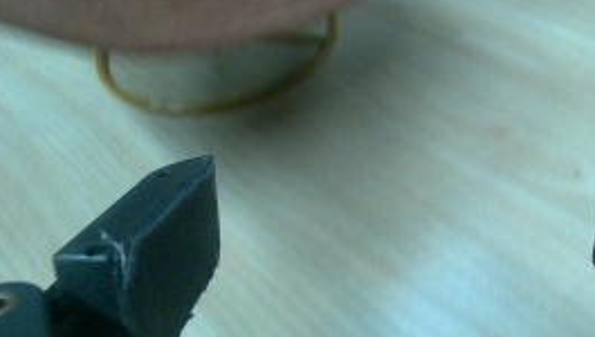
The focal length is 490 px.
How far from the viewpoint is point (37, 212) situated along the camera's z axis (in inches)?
10.13

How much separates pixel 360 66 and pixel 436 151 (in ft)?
0.279

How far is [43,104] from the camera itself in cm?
31.6

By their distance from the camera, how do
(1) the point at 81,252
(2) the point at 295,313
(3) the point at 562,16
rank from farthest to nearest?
(3) the point at 562,16 → (2) the point at 295,313 → (1) the point at 81,252

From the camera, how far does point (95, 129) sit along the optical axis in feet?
0.968

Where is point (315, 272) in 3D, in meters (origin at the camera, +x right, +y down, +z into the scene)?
(0.008, 0.045, 0.211)

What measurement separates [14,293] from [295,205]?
0.174m

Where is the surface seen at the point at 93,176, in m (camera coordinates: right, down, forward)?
(-0.105, 0.004, 0.269)

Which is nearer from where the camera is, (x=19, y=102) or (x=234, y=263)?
(x=234, y=263)

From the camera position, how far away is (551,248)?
0.201 metres

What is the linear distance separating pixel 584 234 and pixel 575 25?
0.170m

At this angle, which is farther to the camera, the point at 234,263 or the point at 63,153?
the point at 63,153

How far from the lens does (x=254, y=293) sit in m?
0.210

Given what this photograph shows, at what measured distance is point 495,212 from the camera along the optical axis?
0.218m

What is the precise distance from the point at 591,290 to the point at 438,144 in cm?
10.0

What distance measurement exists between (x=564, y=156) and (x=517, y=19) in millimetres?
127

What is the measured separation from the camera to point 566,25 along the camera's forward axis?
0.996 feet

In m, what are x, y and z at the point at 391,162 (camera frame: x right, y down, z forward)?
(0.049, -0.003, 0.247)

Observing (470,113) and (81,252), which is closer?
(81,252)

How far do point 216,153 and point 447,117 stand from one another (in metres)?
0.127

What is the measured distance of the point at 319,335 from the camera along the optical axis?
0.630 ft

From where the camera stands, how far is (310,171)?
9.87 inches

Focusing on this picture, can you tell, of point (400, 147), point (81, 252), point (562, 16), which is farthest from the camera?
point (562, 16)
